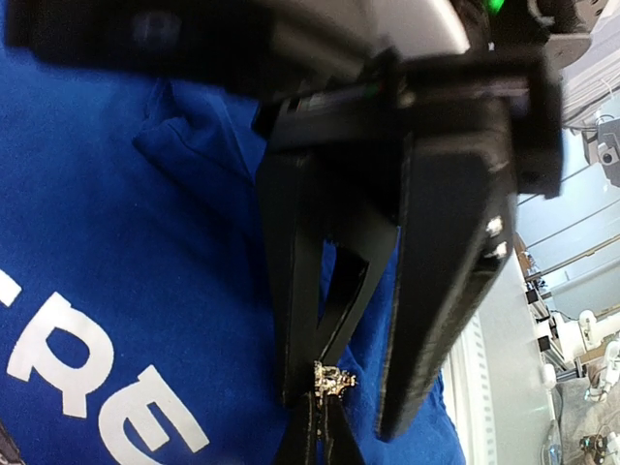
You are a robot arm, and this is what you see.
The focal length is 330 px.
[request] If the photo were rotated a quarter turn counterclockwise, would the white lettering at x=84, y=383 end up nearer the top or bottom?
[reply] bottom
[request] In which direction, left or right, would the T-shirt at x=139, y=358 travel across the frame if it were taken away from the middle?
[reply] left
[request] With sorted(objs, key=lambda o: -o.x), would the T-shirt at x=139, y=358 appear before or after a detection at the image's centre column?
[reply] after
